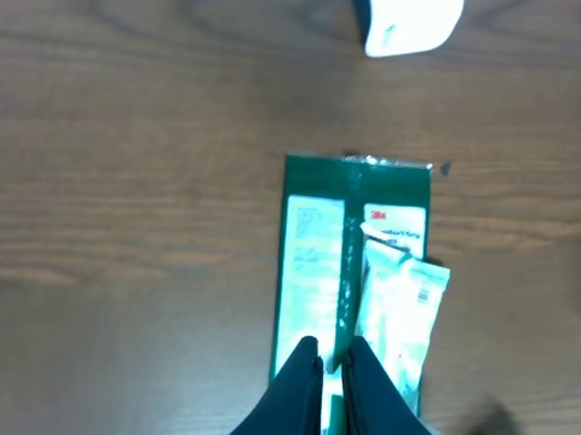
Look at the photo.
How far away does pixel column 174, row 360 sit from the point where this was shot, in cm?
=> I'd say 34.2cm.
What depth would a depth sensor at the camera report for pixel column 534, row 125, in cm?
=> It's 39.4cm away.
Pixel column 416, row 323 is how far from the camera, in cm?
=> Somewhere near 33.1cm.
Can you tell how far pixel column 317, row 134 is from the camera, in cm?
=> Around 37.7cm.
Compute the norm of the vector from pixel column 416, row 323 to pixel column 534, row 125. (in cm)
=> 25.1cm or so.
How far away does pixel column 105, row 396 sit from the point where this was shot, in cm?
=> The camera is 33.5cm from pixel column 105, row 396.
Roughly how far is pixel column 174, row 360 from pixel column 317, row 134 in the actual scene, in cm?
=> Best guess: 23.8cm.
